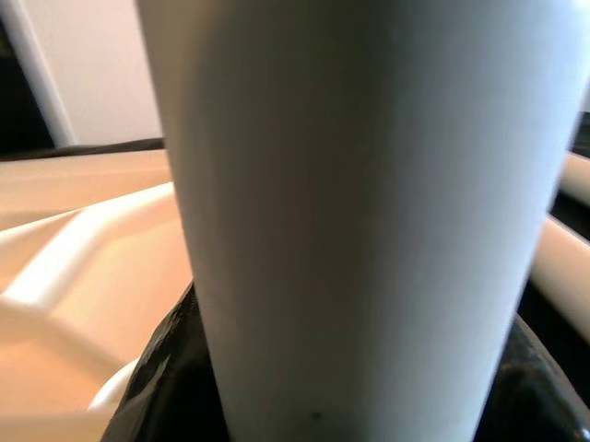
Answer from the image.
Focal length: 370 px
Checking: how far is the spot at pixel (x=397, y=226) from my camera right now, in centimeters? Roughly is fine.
around 4 centimeters

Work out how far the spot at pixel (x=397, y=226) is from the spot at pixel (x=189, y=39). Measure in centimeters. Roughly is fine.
around 3 centimeters

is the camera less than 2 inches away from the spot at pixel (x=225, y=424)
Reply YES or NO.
NO

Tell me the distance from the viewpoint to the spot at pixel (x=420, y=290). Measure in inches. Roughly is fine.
around 2 inches

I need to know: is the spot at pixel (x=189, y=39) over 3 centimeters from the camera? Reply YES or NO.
YES

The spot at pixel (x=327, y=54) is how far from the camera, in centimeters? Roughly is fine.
around 4 centimeters

